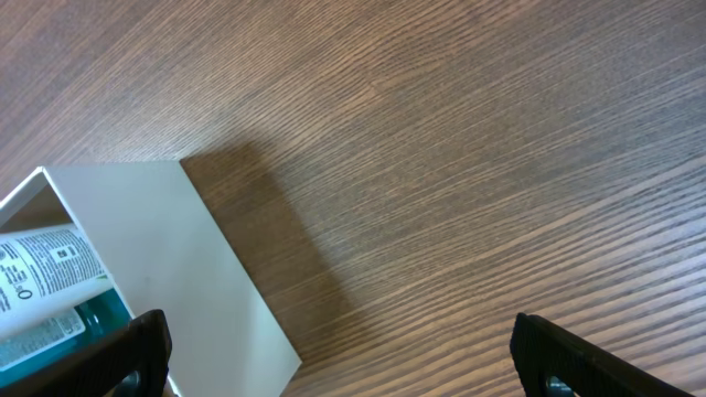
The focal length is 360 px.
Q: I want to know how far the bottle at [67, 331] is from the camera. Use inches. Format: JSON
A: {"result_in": 10.2}
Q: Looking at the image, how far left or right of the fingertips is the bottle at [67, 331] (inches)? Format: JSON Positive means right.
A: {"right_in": -8.1}
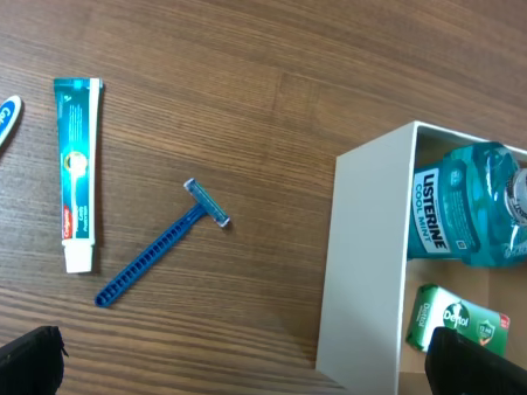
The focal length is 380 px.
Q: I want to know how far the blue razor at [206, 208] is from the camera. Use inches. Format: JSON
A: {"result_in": 11.4}
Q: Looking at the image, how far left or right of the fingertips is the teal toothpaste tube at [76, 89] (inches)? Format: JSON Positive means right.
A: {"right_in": -4.9}
